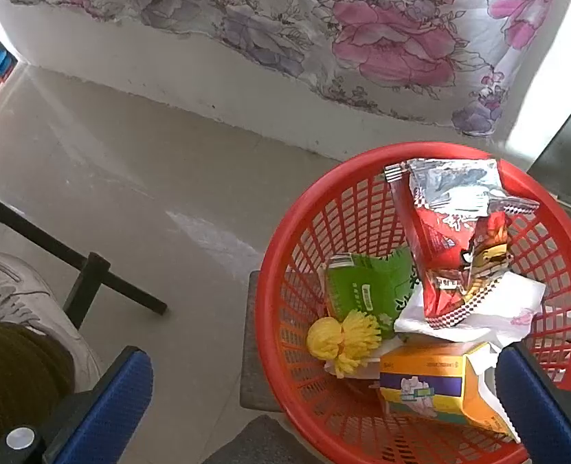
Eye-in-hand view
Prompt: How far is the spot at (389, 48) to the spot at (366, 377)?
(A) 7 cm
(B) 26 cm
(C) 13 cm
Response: B

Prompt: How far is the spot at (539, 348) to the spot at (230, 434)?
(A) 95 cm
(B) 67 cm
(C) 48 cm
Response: C

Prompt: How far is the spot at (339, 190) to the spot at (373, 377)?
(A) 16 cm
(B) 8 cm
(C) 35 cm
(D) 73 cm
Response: A

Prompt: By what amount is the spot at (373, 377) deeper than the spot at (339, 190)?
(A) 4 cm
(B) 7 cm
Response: B

